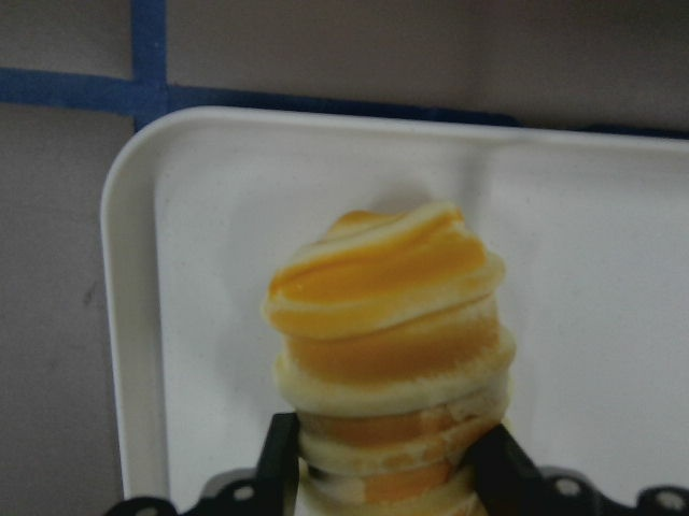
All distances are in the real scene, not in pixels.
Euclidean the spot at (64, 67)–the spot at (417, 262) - 0.118 meters
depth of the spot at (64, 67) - 0.146 meters
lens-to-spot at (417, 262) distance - 0.120 meters
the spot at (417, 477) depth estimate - 0.128 meters
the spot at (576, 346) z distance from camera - 0.159 meters
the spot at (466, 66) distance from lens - 0.139 meters
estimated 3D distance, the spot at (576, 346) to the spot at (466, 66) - 0.093 meters
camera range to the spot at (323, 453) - 0.129 meters
